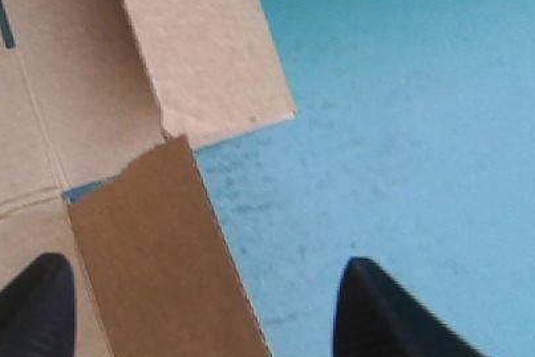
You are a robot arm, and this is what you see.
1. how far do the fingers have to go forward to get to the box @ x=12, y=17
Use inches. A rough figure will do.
6 inches
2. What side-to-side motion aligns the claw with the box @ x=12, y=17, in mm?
73 millimetres left
